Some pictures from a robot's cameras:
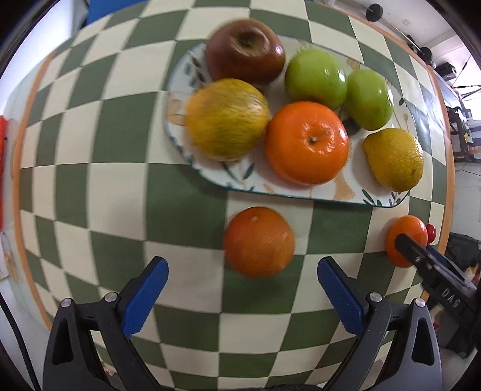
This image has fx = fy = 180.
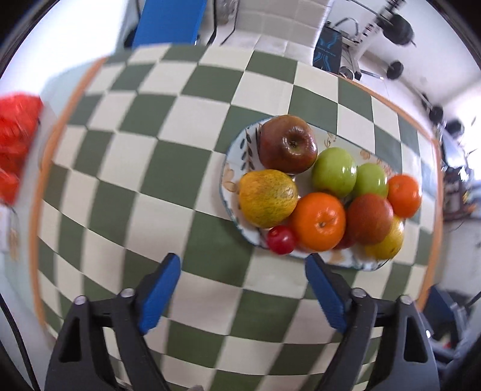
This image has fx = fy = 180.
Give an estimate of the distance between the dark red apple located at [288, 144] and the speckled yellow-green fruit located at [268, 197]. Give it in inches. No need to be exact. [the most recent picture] 2
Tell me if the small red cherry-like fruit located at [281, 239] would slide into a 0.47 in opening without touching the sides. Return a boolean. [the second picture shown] false
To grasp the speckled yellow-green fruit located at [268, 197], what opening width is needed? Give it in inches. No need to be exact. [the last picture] 2
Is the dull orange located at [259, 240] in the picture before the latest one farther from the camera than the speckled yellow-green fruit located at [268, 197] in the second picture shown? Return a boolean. false
